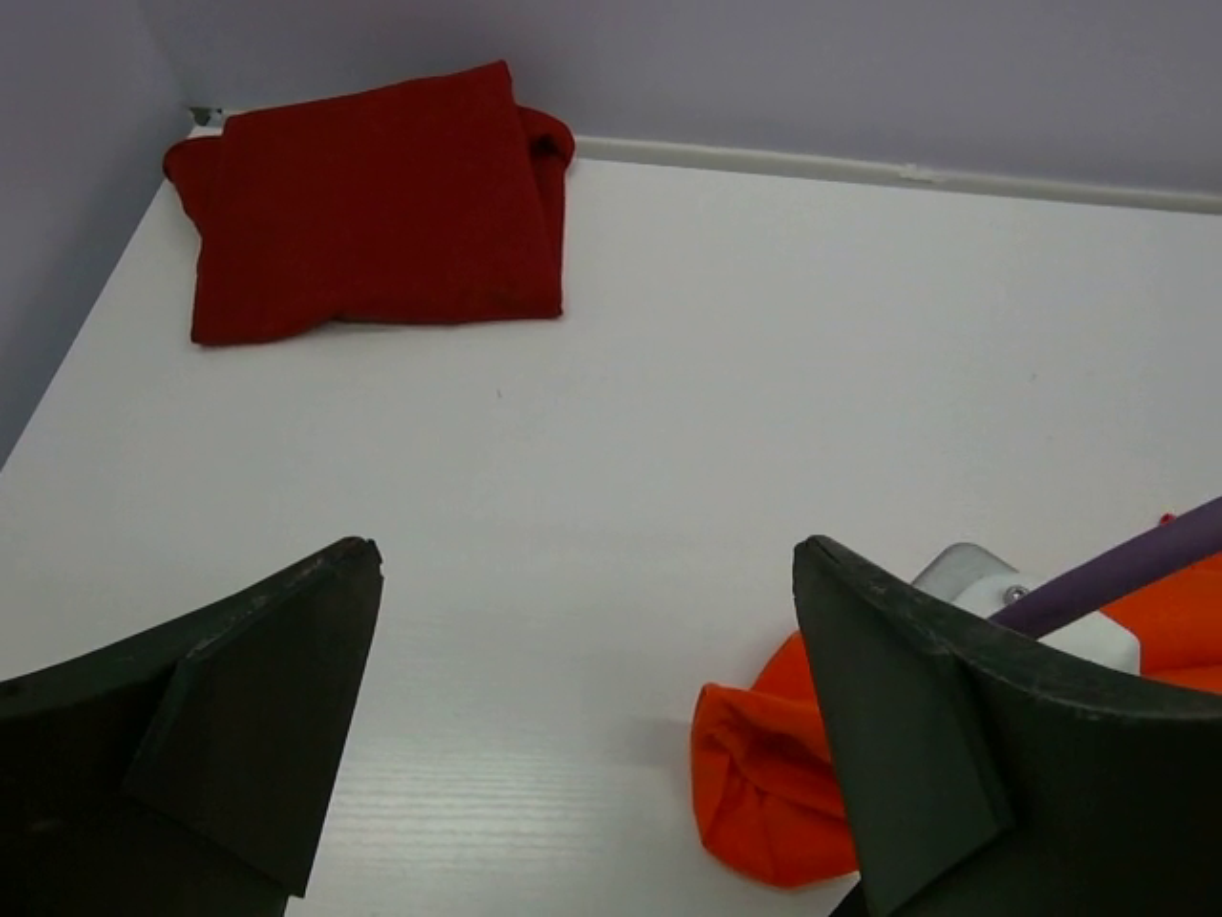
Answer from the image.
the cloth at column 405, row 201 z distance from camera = 51.4 centimeters
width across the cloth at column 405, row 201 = 25.9 centimeters
